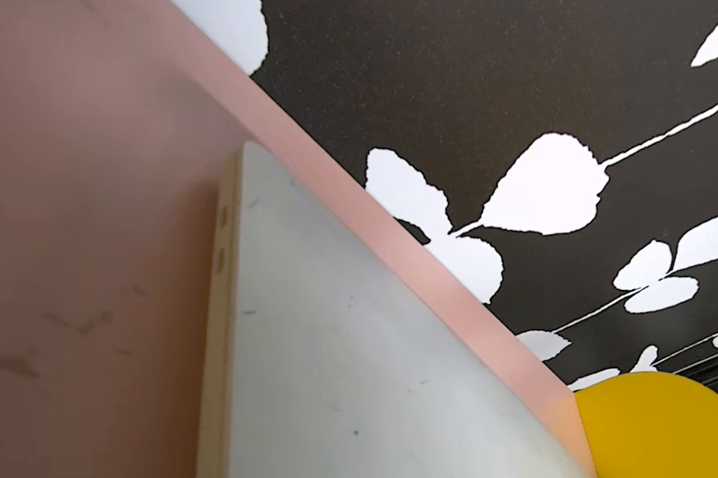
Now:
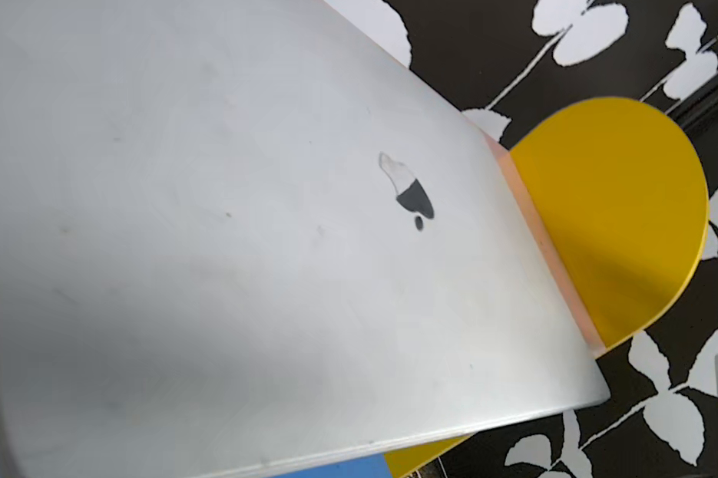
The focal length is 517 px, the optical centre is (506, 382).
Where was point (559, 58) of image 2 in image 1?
[629, 307]
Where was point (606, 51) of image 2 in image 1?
[671, 308]
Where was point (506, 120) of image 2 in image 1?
[566, 343]
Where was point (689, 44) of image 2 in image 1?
out of view
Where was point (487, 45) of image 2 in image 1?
[569, 289]
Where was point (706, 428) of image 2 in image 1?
out of view
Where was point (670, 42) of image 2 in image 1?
out of view
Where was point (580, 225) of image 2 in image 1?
out of view
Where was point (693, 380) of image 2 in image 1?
out of view
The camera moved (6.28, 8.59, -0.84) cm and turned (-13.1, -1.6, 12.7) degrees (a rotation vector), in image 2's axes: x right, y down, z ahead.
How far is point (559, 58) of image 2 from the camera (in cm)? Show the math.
Match in image 1: (629, 307)
Lens distortion: small, but non-square pixels can throw off triangulation
Depth ≈ 55.4 cm
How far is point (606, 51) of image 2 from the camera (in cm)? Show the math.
Match in image 1: (671, 308)
Lens distortion: small, but non-square pixels can throw off triangulation
Depth ≈ 57.5 cm
